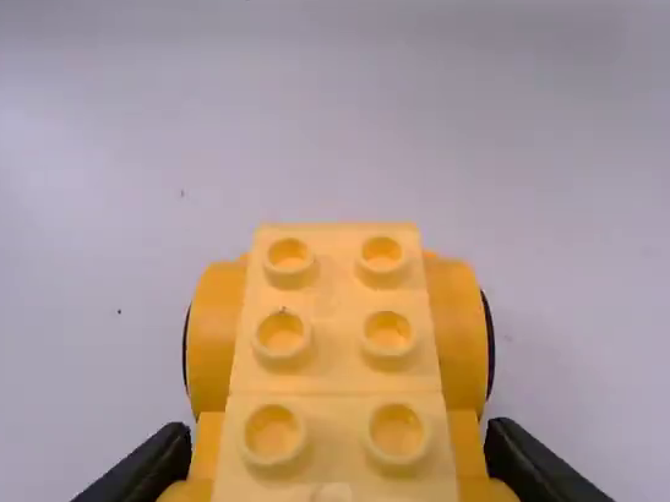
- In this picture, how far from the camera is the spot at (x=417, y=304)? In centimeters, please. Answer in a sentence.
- In camera coordinates, the spot at (x=417, y=304) has a depth of 8 centimeters.
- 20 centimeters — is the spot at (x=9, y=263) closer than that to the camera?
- yes
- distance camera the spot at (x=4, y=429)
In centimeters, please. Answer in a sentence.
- Along the camera's viewing axis, the spot at (x=4, y=429) is 11 centimeters out.
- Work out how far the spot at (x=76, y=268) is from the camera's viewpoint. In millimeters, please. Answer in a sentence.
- The camera is separated from the spot at (x=76, y=268) by 137 millimeters.
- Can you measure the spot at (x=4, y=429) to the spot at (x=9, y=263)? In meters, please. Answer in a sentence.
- The straight-line distance between the spot at (x=4, y=429) and the spot at (x=9, y=263) is 0.05 meters.
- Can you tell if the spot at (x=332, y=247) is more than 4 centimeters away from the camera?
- yes
